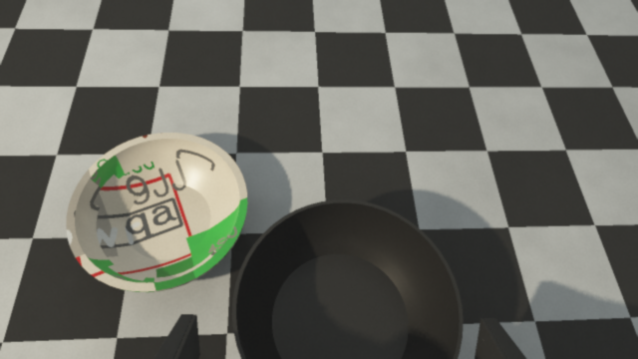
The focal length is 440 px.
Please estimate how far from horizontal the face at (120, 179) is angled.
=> 44 degrees
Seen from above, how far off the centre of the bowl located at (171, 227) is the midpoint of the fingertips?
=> 10 centimeters
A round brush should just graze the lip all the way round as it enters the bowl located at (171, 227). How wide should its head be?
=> 7 centimeters
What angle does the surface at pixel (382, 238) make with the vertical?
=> 26 degrees
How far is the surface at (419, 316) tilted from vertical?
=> 39 degrees
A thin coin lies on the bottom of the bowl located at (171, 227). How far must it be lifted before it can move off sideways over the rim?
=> 2 centimeters
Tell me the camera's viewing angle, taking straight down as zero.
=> 29 degrees
